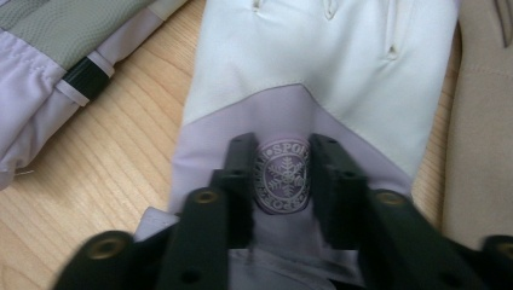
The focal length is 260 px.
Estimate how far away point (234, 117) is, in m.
0.11
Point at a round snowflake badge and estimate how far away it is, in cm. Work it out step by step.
Pixel: (282, 177)
Edges: (281, 140), (281, 213)
Span in the image = 213 - 140 = 73 px
Real span: about 2.7 cm
Distance from the camera = focal length * real span / span in the image = 260 * 2.7 / 73 = 9.6 cm
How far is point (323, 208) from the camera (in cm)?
8.2
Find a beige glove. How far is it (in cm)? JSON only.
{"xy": [484, 121], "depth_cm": 12.4}
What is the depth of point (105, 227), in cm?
12.7
